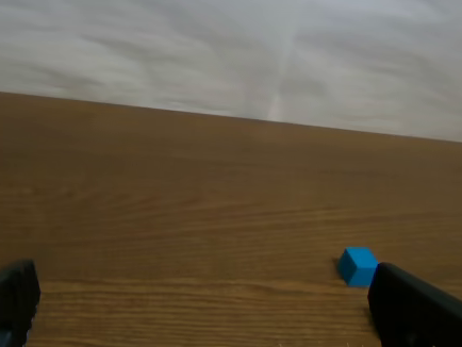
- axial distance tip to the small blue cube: 188 mm.
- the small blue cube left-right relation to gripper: Right.
